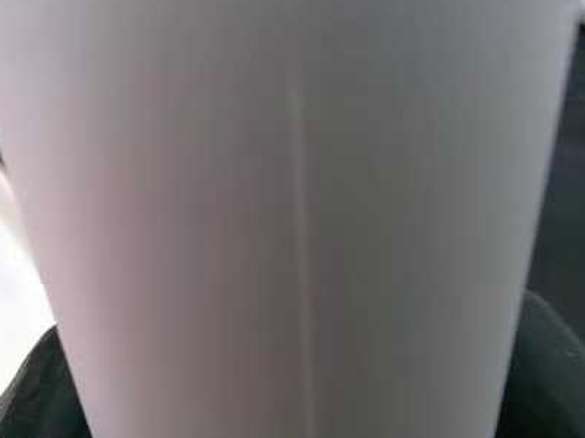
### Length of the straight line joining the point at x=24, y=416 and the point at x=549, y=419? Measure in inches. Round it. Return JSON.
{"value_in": 2}

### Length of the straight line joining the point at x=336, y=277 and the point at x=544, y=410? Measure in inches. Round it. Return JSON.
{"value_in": 1}

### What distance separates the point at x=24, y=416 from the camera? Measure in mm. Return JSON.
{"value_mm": 57}

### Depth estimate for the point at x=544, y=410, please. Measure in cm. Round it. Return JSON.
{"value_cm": 6}

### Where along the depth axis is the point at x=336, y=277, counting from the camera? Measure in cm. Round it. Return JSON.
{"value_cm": 5}

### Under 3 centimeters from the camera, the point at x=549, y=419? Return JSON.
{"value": false}

